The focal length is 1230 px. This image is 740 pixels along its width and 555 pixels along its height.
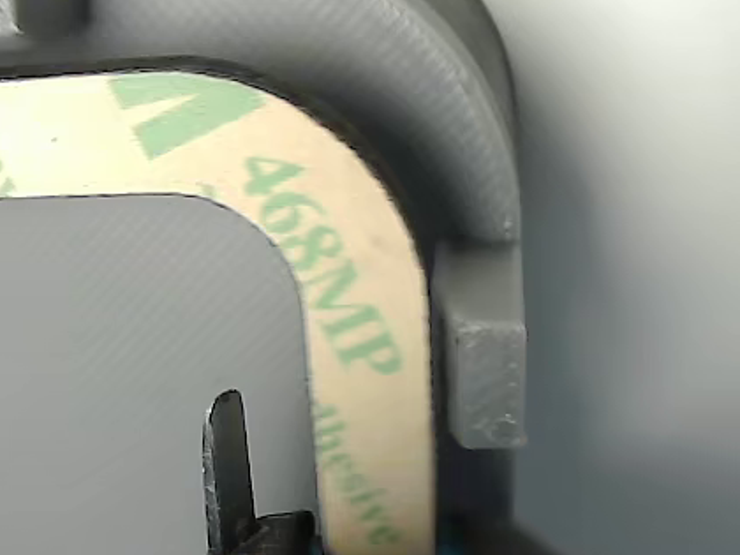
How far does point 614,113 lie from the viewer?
17.0 centimetres

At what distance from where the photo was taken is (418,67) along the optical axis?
11.7cm

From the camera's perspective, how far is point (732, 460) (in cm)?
18.9

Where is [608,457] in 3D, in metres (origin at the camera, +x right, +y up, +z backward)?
(0.038, -0.029, -0.190)

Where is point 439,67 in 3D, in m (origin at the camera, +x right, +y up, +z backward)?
(0.007, 0.020, -0.117)

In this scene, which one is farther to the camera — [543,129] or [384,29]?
[543,129]

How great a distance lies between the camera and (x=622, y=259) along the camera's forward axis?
0.178 metres

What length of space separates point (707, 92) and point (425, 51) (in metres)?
0.066

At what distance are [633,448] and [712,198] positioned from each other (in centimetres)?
4.3

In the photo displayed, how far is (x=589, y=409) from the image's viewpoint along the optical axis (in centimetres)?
18.8

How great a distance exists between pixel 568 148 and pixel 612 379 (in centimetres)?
3.8

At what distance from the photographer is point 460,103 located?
0.387ft

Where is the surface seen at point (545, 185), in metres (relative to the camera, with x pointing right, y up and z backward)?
(0.025, 0.013, -0.175)

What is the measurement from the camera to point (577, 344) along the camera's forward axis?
184mm

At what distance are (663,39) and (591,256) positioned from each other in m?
0.035

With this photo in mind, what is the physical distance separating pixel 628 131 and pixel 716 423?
5.0 cm

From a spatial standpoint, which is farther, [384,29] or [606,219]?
[606,219]

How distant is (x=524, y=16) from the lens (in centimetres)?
16.5

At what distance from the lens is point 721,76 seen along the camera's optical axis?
16.6cm

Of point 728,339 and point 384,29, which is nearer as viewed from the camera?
point 384,29

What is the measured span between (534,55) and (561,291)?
0.036m
